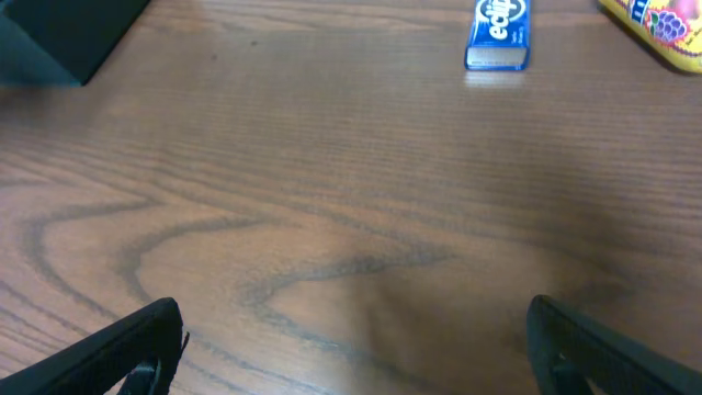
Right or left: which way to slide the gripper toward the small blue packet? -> Right
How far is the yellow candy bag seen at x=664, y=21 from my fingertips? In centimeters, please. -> 24.9 cm
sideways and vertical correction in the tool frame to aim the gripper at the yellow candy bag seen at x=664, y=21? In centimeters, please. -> Right: 17.9 cm; up: 7.8 cm
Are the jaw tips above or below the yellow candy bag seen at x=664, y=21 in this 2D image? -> Below
